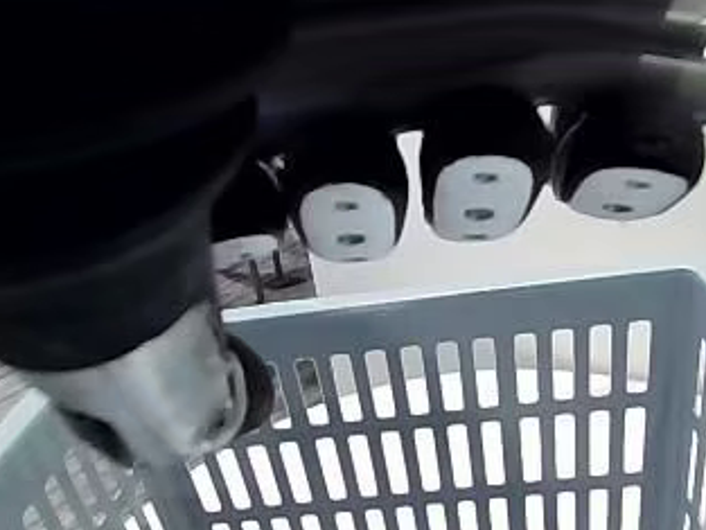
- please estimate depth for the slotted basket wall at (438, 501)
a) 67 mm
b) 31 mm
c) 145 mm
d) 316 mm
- d)
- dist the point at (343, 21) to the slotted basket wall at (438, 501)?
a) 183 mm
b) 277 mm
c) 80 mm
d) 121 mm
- b)
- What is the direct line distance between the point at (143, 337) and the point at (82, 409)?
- 16 mm
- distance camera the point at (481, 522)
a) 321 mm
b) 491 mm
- a)
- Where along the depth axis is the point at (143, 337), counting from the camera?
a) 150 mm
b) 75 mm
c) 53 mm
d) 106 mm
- b)
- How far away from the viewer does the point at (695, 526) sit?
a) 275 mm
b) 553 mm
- a)
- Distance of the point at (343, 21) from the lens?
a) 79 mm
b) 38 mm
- a)
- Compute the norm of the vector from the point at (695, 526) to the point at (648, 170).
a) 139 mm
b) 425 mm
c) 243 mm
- c)
